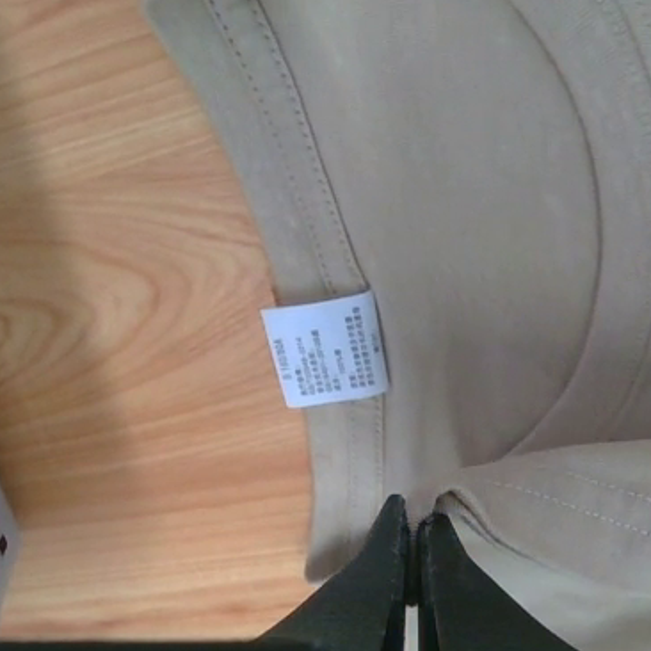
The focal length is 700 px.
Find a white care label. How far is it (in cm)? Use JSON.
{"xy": [326, 344], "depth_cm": 19.6}
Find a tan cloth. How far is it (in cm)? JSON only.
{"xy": [642, 216], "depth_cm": 17.3}
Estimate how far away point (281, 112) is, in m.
0.168
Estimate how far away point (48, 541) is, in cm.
24.9
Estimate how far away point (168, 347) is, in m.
0.204
